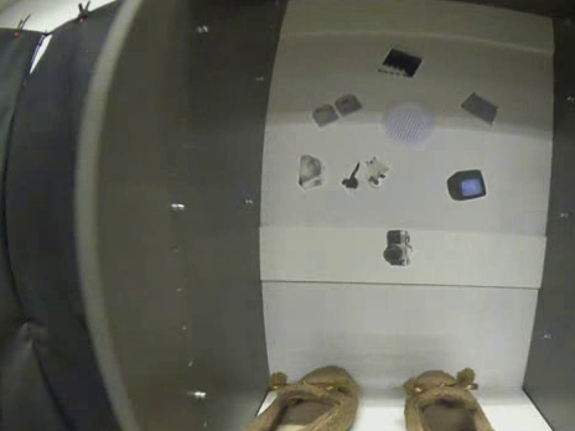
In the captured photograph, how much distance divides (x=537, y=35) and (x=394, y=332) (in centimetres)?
50.3

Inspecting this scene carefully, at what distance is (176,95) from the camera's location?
28.3 cm

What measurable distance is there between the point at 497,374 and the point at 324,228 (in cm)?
31.0

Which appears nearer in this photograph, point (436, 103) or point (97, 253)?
point (97, 253)

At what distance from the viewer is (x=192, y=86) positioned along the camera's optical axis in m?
0.305

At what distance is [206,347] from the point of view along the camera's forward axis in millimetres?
328

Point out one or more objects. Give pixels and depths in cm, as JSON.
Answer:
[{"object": "pale back panel", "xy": [407, 162], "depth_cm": 46.7}, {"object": "shoe cabinet", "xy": [177, 261], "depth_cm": 29.8}]

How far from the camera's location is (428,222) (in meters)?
0.455

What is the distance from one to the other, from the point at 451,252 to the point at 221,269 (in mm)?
262

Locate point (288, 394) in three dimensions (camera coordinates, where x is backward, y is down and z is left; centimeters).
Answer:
(-34.4, 18.6, 0.7)

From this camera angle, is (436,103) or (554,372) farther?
(436,103)

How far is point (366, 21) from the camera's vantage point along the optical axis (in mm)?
488

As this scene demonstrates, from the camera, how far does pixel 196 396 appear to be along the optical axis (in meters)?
0.296

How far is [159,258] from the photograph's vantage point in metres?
0.273

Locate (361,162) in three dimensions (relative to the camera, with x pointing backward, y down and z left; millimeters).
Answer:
(-477, -73, -83)

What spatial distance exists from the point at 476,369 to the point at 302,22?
583 millimetres

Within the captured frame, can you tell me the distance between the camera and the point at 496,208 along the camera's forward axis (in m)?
0.438

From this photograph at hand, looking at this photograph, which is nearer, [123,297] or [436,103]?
[123,297]
